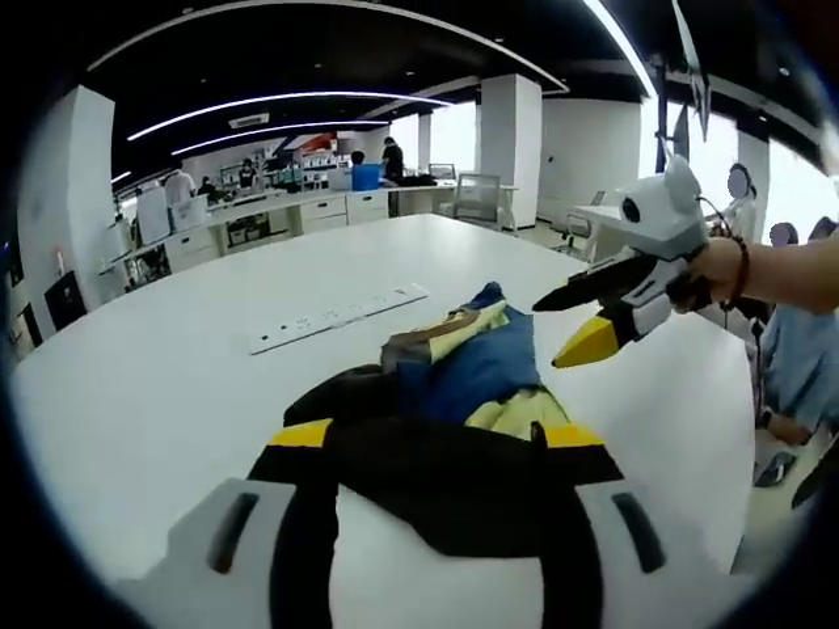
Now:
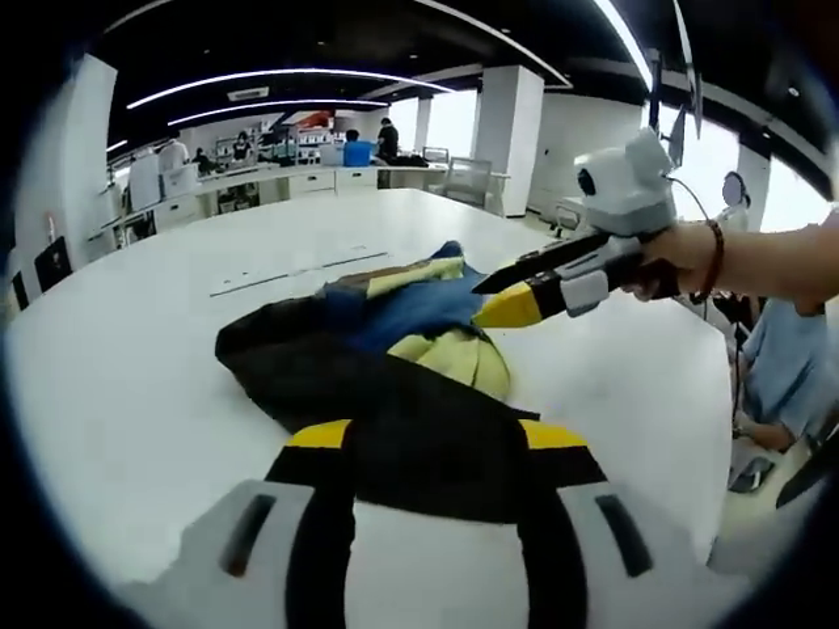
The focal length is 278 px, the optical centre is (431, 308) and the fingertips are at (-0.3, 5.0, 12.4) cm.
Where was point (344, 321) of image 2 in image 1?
[415, 393]
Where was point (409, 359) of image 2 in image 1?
[485, 428]
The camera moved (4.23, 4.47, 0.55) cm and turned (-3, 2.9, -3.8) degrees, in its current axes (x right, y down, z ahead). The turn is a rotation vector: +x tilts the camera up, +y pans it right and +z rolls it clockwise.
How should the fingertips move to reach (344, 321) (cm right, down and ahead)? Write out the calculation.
In image 1: (415, 393)
Lens distortion: small
Corrected for the turn = (415, 393) rotated by (3, -2.9, 3.8) degrees = (396, 376)
Parallax in y = 376 − 321 = 55 px
Pixels from centre = 376 − 308 = 68 px
Depth = (focal length × move down − pixels from centre × move ahead) / parallax = (278 × 4.47 − 68 × 0.55) / 55 = (1242.66 − 37.4) / 55 = 1205.26 / 55 = 21.9 cm
Right of the camera ≈ -7.2 cm
Down from the camera ≈ 1.0 cm
Offset = (right, down, depth) − fingertips = (-7.2, 1.0, 21.9) − (-0.3, 5.0, 12.4) = (-6.9, -4.0, 9.5) cm
If I closed now, would that point be between the fingertips? no
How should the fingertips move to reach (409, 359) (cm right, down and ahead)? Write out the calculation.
In image 1: (485, 428)
Lens distortion: too large to triangulate
Depth by eye ≈ 19.3 cm
Right of the camera = (x − centre x) × depth / focal length = (409 − 431) × 19.3 / 278 = -1.5 cm
Down from the camera = (y − centre y) × depth / focal length = (359 − 308) × 19.3 / 278 = 3.5 cm
Offset = (right, down, depth) − fingertips = (-1.5, 3.5, 19.3) − (-0.3, 5.0, 12.4) = (-1.2, -1.5, 6.9) cm
If I closed now, would that point be between the fingertips? no
